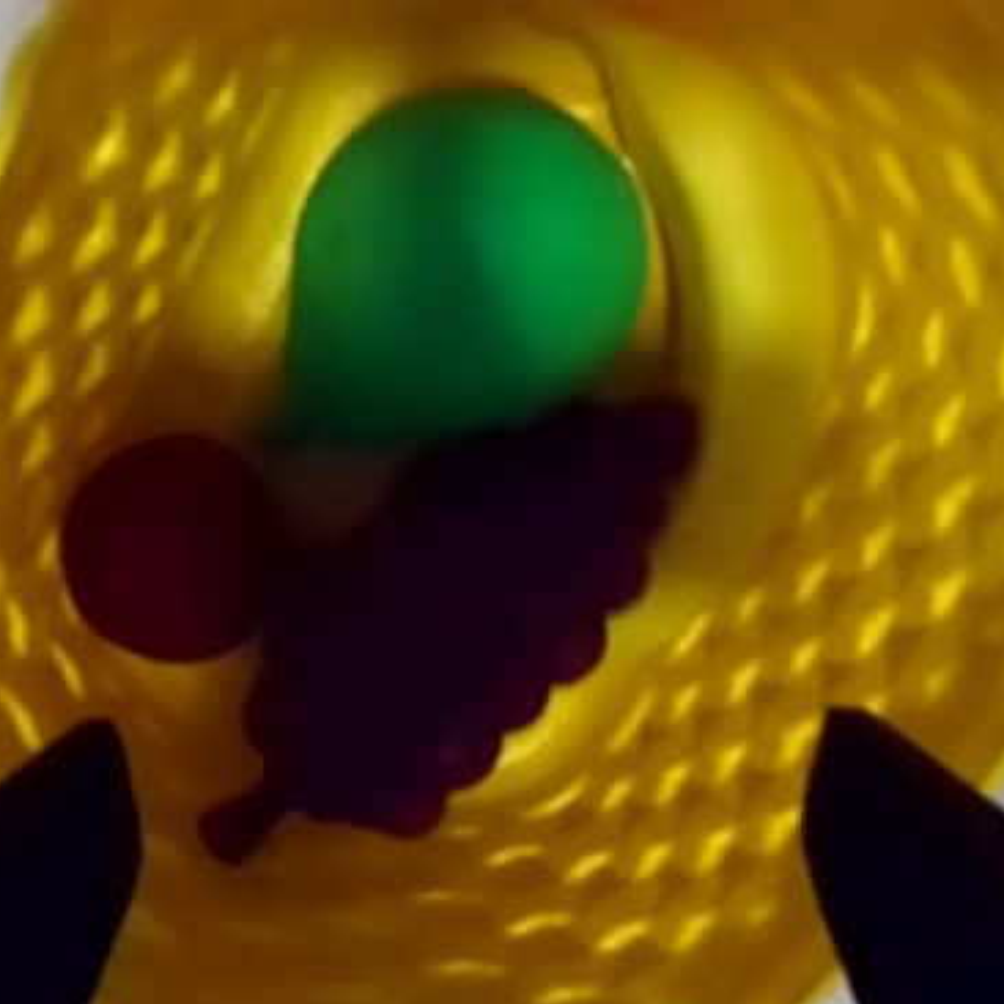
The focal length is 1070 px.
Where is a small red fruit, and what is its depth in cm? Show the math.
Position in the image: (165, 544)
Opposite edges: (124, 451), (223, 650)
Apparent span = √((223 - 124)² + (650 - 451)²) = 222 px
Actual span ≈ 4.4 cm
Distance = focal length × actual span / apparent span = 1070 × 4.4 / 222 = 21.2 cm
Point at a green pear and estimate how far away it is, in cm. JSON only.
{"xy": [453, 259], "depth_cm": 17.5}
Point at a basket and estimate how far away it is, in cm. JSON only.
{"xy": [931, 412], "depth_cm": 20.5}
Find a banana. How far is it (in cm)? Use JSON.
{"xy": [728, 231], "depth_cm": 21.1}
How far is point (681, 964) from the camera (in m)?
0.205
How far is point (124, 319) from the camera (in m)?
0.183
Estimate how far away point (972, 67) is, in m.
0.143
